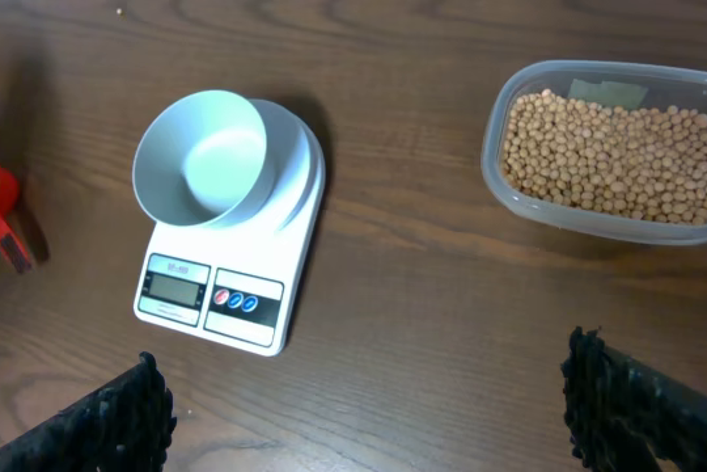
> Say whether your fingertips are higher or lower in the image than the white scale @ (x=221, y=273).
Lower
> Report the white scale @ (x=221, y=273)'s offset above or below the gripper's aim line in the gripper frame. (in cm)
Down by 11.6cm
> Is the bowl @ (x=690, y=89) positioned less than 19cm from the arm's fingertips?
No
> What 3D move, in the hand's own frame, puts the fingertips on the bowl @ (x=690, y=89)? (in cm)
Right by 22.1cm; up by 4.2cm; forward by 22.1cm
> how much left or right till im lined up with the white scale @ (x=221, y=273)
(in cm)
Left by 11.7cm
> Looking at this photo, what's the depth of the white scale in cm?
37.4cm
